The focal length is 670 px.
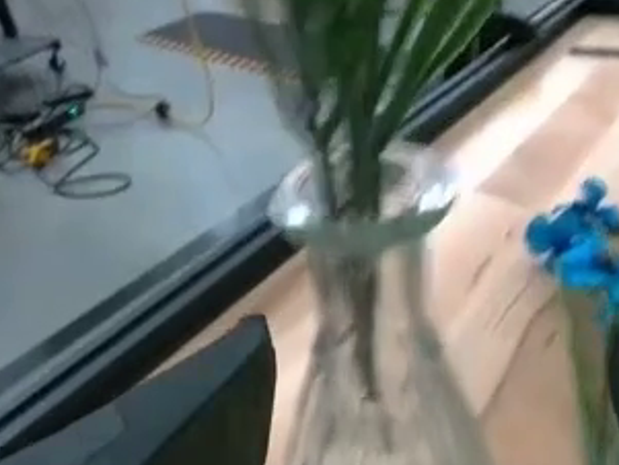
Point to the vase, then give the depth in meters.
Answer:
(377,410), 0.159 meters

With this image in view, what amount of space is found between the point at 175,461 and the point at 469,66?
0.479 meters

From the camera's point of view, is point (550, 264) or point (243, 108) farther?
point (243, 108)

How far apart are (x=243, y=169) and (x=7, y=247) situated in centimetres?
75.8

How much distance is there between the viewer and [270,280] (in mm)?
345

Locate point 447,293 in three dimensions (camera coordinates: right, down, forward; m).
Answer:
(0.067, 0.029, 0.317)

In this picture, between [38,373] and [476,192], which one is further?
[476,192]

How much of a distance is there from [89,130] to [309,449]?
270.5 centimetres

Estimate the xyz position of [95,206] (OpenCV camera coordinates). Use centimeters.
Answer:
(-67.6, -8.3, 222.3)

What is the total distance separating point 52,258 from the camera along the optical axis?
2.020 meters

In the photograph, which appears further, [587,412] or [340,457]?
[587,412]

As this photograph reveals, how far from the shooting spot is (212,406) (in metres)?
0.078

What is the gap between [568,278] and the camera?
27.9cm

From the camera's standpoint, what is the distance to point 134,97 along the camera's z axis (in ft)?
9.576

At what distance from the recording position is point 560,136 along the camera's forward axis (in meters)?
0.429

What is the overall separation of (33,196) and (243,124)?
77.6 centimetres

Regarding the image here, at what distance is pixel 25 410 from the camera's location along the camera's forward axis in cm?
28.1

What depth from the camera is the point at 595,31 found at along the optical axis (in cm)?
57.6
